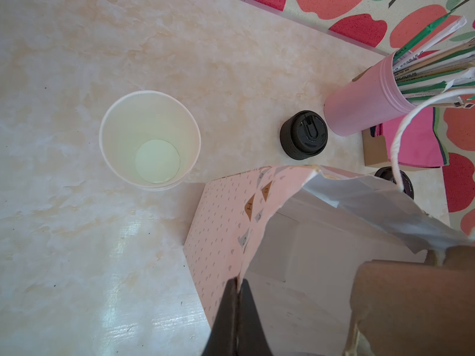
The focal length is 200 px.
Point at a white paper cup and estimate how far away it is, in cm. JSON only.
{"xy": [149, 134], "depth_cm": 26.3}
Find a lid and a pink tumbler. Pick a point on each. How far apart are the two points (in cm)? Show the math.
Lid: at (303, 130), depth ~ 38.6 cm
Pink tumbler: at (370, 101), depth ~ 37.8 cm
Gap across the image ~ 13.4 cm
Depth gap = 38.6 - 37.8 = 0.8 cm
Distance = sqrt(gap across the image**2 + depth gap**2) = sqrt(13.4**2 + 0.8**2) = 13.4 cm
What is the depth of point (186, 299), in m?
0.322
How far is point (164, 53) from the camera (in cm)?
36.4
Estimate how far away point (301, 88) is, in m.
0.465
